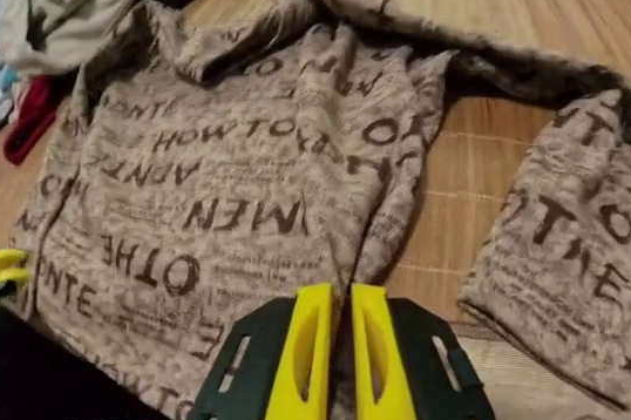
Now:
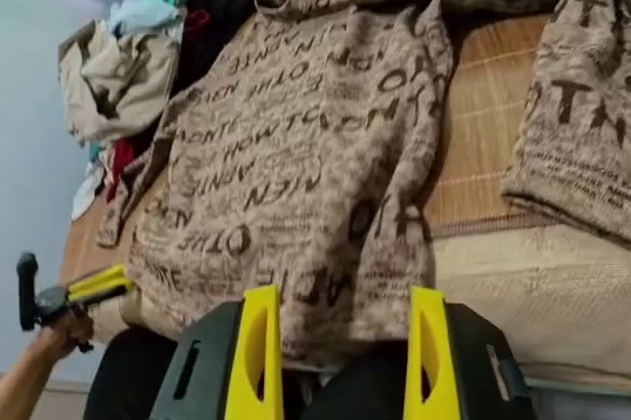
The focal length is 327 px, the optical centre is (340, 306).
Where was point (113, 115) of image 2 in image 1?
[40, 46]
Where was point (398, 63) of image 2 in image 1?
[391, 112]
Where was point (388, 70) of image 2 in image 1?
[378, 117]
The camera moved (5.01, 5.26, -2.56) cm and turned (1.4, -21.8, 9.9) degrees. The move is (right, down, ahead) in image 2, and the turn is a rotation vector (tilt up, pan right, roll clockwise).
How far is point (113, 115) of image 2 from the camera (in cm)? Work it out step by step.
Match in image 1: (40, 46)
Lens distortion: too large to triangulate
Depth by eye ≈ 63.8 cm
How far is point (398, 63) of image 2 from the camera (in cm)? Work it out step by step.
Match in image 1: (391, 112)
Lens distortion: too large to triangulate
Depth by eye ≈ 26.9 cm
